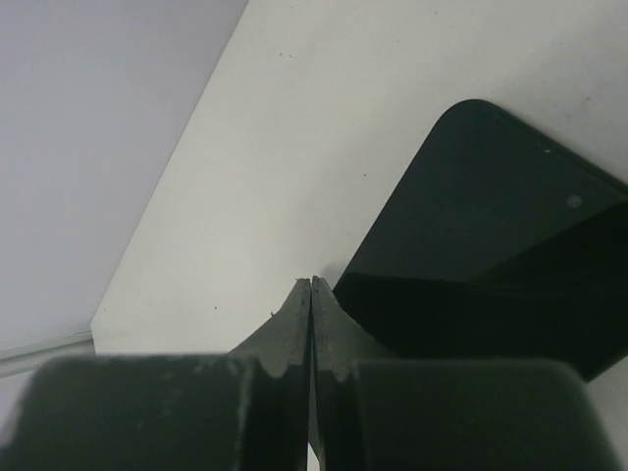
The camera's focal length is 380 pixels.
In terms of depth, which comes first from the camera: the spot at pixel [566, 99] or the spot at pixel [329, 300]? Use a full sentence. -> Between the spot at pixel [566, 99] and the spot at pixel [329, 300], the one closer to the camera is the spot at pixel [566, 99].
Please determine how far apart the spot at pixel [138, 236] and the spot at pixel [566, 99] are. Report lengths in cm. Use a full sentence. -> The distance separating the spot at pixel [138, 236] and the spot at pixel [566, 99] is roughly 32.1 cm.
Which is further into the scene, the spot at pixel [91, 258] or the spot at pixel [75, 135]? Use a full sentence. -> Of the spot at pixel [91, 258] and the spot at pixel [75, 135], the camera is farther from the spot at pixel [91, 258].
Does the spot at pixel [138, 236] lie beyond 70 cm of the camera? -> nope
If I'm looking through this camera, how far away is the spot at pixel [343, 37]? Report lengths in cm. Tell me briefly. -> The spot at pixel [343, 37] sits 13.8 cm from the camera.
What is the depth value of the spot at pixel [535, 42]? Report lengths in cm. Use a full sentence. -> By my estimate, the spot at pixel [535, 42] is 9.3 cm from the camera.
